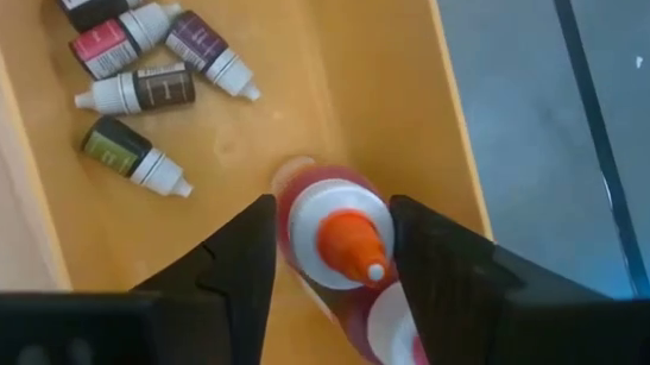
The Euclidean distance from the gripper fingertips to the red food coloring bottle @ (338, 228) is 0.7 inches.
